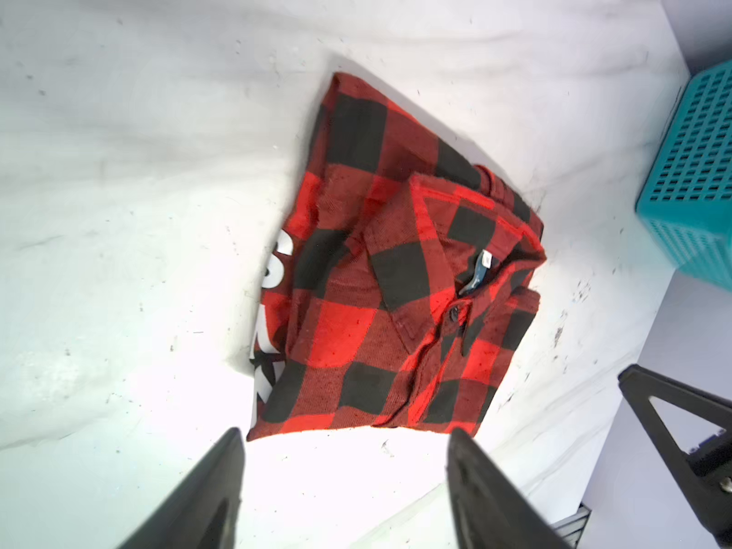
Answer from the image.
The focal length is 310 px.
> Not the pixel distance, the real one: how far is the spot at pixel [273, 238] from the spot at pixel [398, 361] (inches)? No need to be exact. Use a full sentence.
Taking depth into account, the spot at pixel [273, 238] and the spot at pixel [398, 361] are 4 inches apart.
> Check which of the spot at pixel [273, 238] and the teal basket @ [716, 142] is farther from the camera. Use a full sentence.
Between the spot at pixel [273, 238] and the teal basket @ [716, 142], the object deeper in the scene is the teal basket @ [716, 142].
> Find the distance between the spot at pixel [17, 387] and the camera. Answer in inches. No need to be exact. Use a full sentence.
The camera sees the spot at pixel [17, 387] at a depth of 6 inches.
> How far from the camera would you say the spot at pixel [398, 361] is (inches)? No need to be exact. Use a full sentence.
The spot at pixel [398, 361] lies at roughly 8 inches from the camera.
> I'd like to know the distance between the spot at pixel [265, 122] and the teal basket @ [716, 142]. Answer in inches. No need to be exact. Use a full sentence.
The distance separating the spot at pixel [265, 122] and the teal basket @ [716, 142] is roughly 21 inches.
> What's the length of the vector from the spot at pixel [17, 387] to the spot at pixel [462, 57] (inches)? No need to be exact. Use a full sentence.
The actual distance between the spot at pixel [17, 387] and the spot at pixel [462, 57] is close to 13 inches.
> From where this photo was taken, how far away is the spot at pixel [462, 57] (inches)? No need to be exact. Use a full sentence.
Seen from the camera, the spot at pixel [462, 57] lies at a depth of 9 inches.
